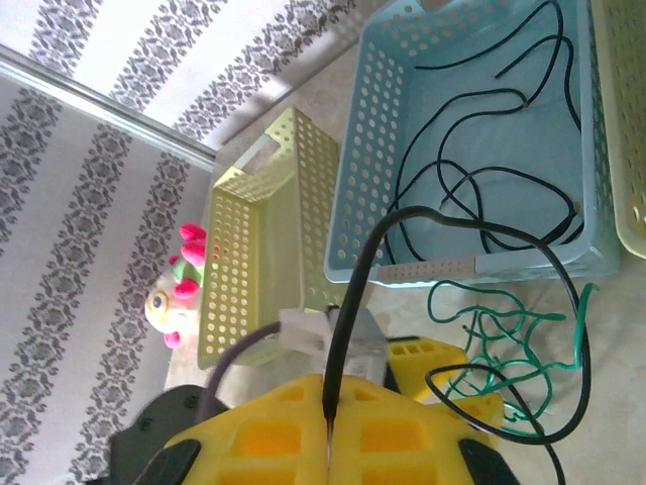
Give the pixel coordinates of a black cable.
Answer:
(348, 303)

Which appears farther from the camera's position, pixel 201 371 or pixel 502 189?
pixel 201 371

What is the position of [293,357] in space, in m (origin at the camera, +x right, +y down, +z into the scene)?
(-0.036, 0.132, 0.477)

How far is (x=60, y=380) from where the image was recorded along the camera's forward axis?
68.2cm

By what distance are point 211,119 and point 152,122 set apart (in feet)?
0.440

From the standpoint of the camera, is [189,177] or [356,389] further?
[189,177]

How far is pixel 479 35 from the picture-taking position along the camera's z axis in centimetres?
40.2

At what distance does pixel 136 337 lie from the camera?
2.550 feet

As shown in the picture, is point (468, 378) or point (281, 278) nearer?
point (468, 378)

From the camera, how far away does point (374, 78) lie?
42.3 centimetres

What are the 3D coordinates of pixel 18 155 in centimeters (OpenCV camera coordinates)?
(-54.7, -16.5, 70.5)

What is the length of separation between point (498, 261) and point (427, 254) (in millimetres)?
140

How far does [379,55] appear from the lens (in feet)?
1.419

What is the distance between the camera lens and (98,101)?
78.8 centimetres

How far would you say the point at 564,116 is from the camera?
30.9 cm

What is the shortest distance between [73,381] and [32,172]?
15.12 inches

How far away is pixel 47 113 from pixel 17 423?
552 mm

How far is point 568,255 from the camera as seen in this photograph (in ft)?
0.667
